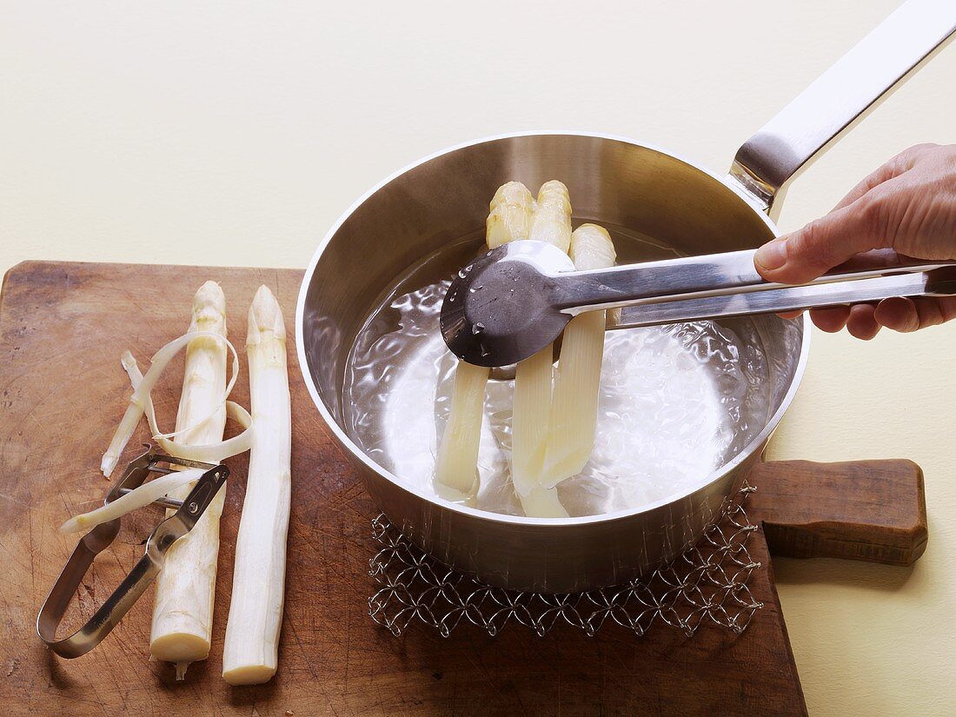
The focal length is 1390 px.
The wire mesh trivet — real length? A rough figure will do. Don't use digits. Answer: Sixteen centimetres
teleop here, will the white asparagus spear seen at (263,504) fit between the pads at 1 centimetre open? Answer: No
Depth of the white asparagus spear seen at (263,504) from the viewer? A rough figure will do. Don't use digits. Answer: Sixty-two centimetres
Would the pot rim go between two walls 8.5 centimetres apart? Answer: No
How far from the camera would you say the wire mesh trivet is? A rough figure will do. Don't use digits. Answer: Sixty centimetres
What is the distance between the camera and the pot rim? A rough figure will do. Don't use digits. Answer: Fifty-two centimetres
